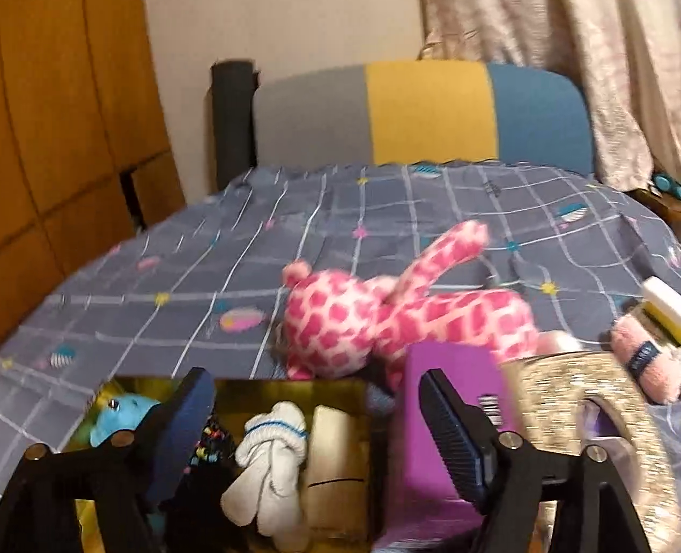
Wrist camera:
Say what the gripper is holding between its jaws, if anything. Nothing
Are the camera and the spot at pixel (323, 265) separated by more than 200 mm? Yes
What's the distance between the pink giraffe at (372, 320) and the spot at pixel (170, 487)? ~231 mm
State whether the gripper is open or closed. The gripper is open, with its two jaws spread apart.
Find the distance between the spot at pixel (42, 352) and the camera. ~396 mm
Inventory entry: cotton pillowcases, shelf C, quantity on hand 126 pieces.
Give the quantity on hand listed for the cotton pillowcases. 126 pieces
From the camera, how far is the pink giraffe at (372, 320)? ~282 mm
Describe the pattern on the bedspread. It has pale crossing lines forming a grid, with small colourful shapes scattered over a grey-blue background.
